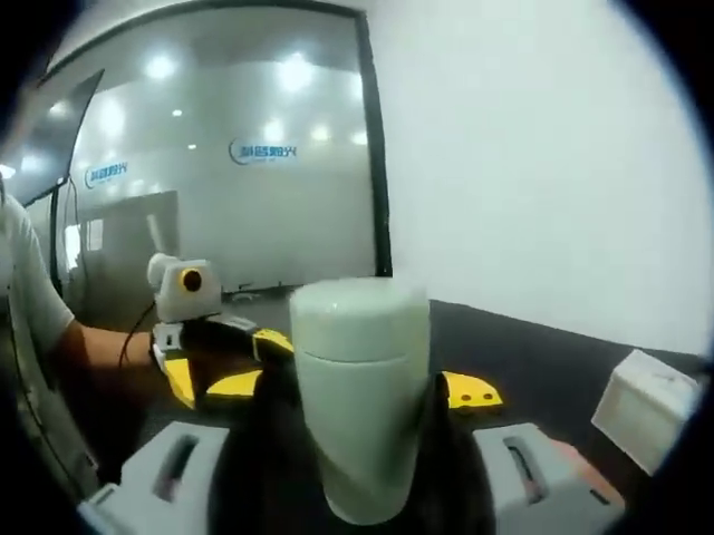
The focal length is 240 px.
How far is the spot at (420, 251) from me, looking through this camera?
(A) 74.5 centimetres
(B) 156.7 centimetres
(C) 329.5 centimetres
(D) 35.4 centimetres
Answer: A
how far is it the spot at (533, 217) to the spot at (328, 313)
(A) 28.3 centimetres
(B) 50.8 centimetres
Answer: B
From the camera's point of view, how much farther is the spot at (241, 242) than the spot at (533, 217)?
(A) 31.1 centimetres
(B) 66.0 centimetres
Answer: A
Camera distance of the spot at (163, 227)?
(A) 57.2 centimetres
(B) 29.5 centimetres
Answer: A
So which is further, the spot at (406, 223) or the spot at (328, 313)?
(A) the spot at (406, 223)
(B) the spot at (328, 313)
Answer: A
Depth to the spot at (424, 184), please.
(A) 20.7 centimetres
(B) 124.3 centimetres
(C) 68.3 centimetres
(D) 37.6 centimetres
Answer: C
how far the spot at (424, 184) from the spot at (163, 227)
(A) 173.5 centimetres
(B) 86.0 centimetres
Answer: B
